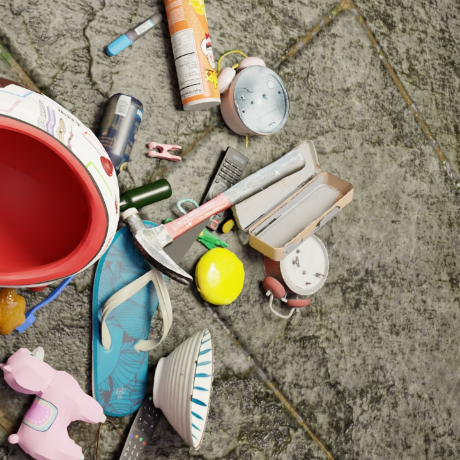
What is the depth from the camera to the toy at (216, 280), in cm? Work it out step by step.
Edges: (219, 247), (219, 305)
True size across the line of sight ≈ 9.5 cm
Size in pixels = 305 − 247 = 58 px
Focal length ≈ 590 px
Depth = focal length × true size ÷ size in pixels = 590 × 9.5 ÷ 58 = 96.6 cm
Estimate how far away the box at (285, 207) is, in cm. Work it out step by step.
Edges: (252, 247), (330, 173)
True size across the line of sight ≈ 18.4 cm
Size in pixels = √((330 − 252)² + (247 − 173)²) = 108 px
Depth = focal length × true size ÷ size in pixels = 590 × 18.4 ÷ 108 = 100.5 cm
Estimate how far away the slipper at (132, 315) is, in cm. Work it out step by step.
Edges: (127, 227), (122, 416)
True size across the line of sight ≈ 27.9 cm
Size in pixels = √((127 − 122)² + (416 − 227)²) = 189 px
Depth = focal length × true size ÷ size in pixels = 590 × 27.9 ÷ 189 = 87.1 cm
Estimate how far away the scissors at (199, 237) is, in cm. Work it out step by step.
Edges: (169, 218), (226, 247)
True size across the line of sight ≈ 10.5 cm
Size in pixels = √((226 − 169)² + (247 − 218)²) = 64 px
Depth = focal length × true size ÷ size in pixels = 590 × 10.5 ÷ 64 = 96.8 cm
